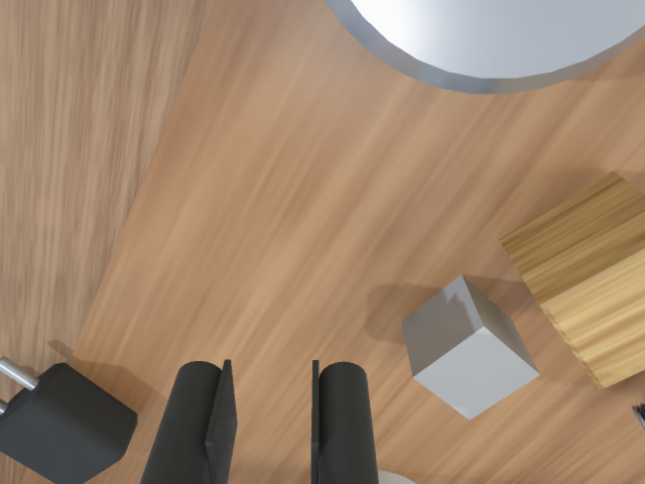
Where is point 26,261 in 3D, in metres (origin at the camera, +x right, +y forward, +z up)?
(-0.097, 0.163, -0.006)

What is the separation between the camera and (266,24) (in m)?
0.126

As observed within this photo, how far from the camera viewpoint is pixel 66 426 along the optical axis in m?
0.168

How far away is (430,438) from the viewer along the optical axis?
201 mm

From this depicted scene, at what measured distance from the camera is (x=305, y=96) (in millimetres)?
135

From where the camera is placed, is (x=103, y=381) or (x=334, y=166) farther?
(x=103, y=381)

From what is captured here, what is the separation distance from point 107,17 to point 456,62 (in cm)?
8.9

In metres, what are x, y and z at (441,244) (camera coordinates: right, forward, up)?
(0.038, 0.157, -0.001)

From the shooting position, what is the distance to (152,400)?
0.630 ft

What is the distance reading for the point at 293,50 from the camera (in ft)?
0.423

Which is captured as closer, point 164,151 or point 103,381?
point 164,151

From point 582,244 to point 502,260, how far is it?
0.104 ft

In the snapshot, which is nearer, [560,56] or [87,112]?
[560,56]

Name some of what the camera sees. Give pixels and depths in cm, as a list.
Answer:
- charger [62,424]: 16.8 cm
- block [467,349]: 14.3 cm

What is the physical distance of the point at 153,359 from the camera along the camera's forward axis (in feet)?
0.596

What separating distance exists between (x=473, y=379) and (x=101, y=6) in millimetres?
144

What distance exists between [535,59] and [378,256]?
0.256 feet

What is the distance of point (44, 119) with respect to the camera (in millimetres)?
140
